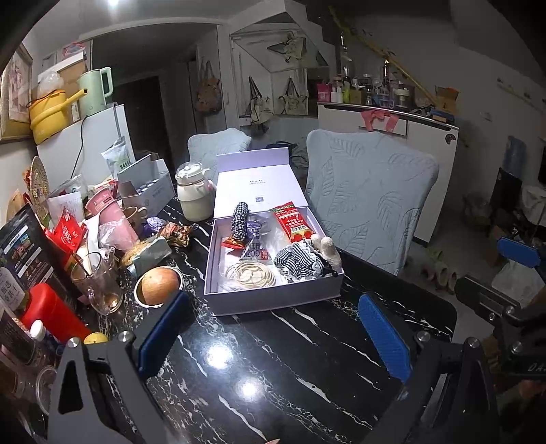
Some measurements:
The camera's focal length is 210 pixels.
Report the depth value at the black-and-white checked scrunchie at pixel (240, 218). Measure in centimetres. Format: JSON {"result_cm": 43.3}
The red packet at pixel (293, 221) and the pale blue leaf cover at pixel (369, 197): which one is nearer to the camera? Format: JSON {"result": "red packet"}
Give me the depth of the open white box at pixel (273, 300). Measure in centimetres. Format: JSON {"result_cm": 31.9}
What's the z-distance of the black marble table at pixel (273, 375) from the camera? Measure in centimetres. Format: JSON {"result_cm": 23.9}
Need to know how much deeper the cream teapot at pixel (195, 197) is than the striped scrunchie at pixel (297, 261). Measure in centimetres. Format: JSON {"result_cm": 19.4}
Which one is farther, camera-wise: the silver pouch at pixel (254, 251) or point (330, 303)? Format: JSON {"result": "silver pouch at pixel (254, 251)"}
Length of the straight line joining the pale blue leaf cover at pixel (369, 197) and point (216, 216)? Measure in centimetres. Format: JSON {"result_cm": 44.5}
